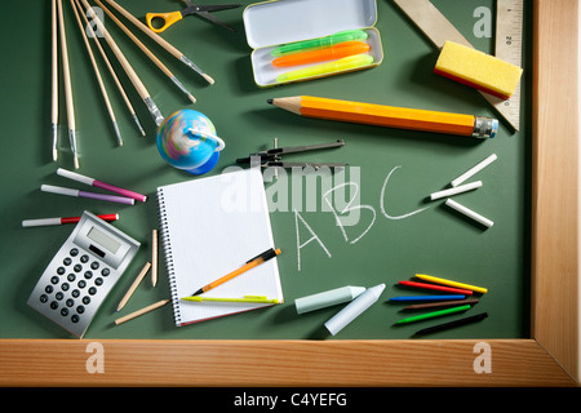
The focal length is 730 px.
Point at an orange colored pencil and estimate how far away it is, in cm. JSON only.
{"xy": [389, 116], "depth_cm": 106.3}
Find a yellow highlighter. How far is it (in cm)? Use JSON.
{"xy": [327, 67], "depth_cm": 108.8}
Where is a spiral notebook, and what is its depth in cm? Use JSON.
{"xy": [217, 243], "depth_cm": 108.3}
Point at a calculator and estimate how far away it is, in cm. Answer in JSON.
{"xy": [83, 274], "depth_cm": 107.6}
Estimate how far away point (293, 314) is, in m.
1.075
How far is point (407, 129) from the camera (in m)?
1.092
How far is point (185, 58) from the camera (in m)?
1.105
